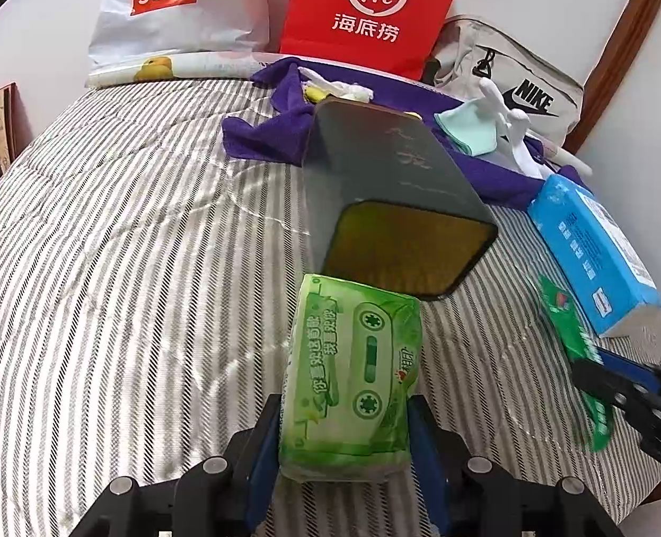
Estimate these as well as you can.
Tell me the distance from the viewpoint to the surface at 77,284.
About 13.6 cm.

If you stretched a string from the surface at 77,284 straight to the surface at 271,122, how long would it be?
About 15.9 cm.

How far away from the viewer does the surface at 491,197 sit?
About 27.6 cm.

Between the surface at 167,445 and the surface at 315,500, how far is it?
About 6.2 cm.

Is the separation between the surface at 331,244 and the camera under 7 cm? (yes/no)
No.

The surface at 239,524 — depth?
About 5.5 cm.

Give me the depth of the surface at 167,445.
About 10.2 cm.

